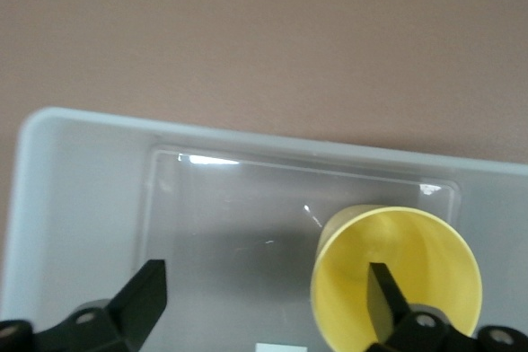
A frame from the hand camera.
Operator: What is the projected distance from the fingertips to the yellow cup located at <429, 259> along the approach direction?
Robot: 1.4 in
